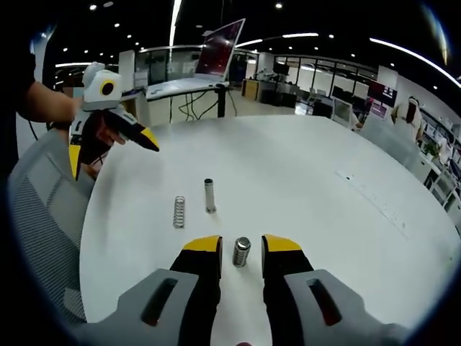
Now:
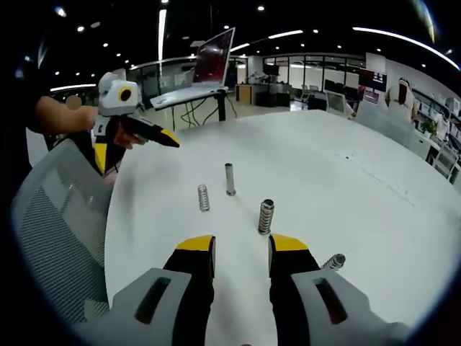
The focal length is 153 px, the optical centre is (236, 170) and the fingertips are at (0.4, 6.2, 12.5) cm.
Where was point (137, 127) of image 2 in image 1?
[119, 124]
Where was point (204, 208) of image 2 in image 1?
[178, 224]
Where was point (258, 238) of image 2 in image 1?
[233, 268]
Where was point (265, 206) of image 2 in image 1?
[240, 246]
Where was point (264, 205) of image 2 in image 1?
[239, 244]
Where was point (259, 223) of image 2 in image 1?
[234, 257]
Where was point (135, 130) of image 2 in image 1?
[116, 127]
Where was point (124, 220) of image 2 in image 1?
[101, 221]
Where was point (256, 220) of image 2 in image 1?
[231, 253]
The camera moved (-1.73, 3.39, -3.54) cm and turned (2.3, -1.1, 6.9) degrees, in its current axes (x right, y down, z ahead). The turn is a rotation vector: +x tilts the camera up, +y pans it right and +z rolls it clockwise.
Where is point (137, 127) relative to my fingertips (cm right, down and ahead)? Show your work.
Same point in image 1: (119, 124)
Lens distortion: too large to triangulate
Estimated depth: about 22.9 cm
Right of the camera: about -18.2 cm
Down from the camera: about -7.7 cm
From the fingertips = (right, down, depth) - fingertips = (-18.2, -7.7, 22.9) - (0.4, 6.2, 12.5) = (-18.6, -13.9, 10.4) cm
If I closed now, would that point be between the fingertips? no
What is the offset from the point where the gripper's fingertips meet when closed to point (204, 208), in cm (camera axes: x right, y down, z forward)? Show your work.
Same point in image 1: (178, 224)
Lens distortion: too large to triangulate
Estimated depth: about 23.0 cm
Right of the camera: about -5.1 cm
Down from the camera: about 5.9 cm
From the fingertips = (right, down, depth) - fingertips = (-5.1, 5.9, 23.0) - (0.4, 6.2, 12.5) = (-5.5, -0.3, 10.5) cm
If I closed now, would that point be between the fingertips? no
